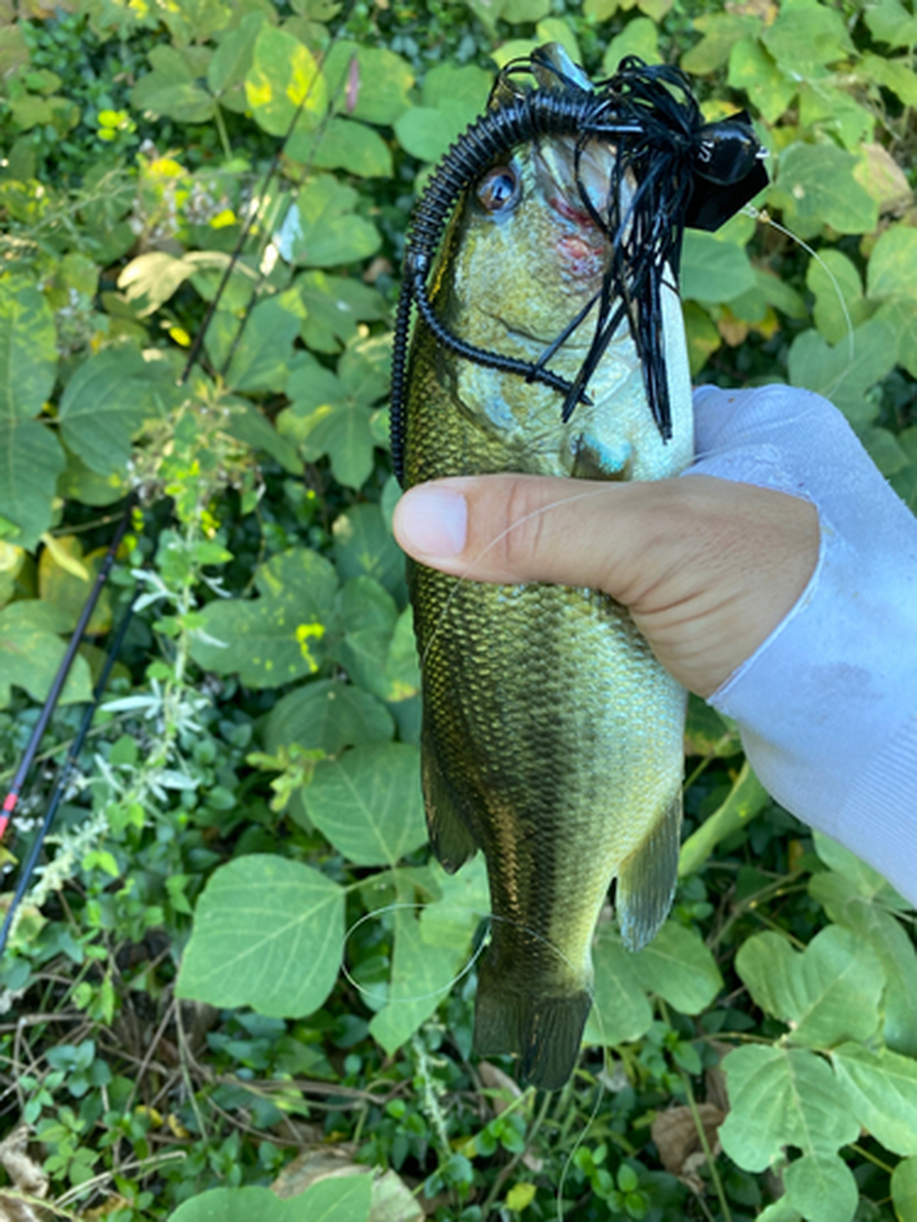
max dimension of the fish at [544, 653]	25.5cm
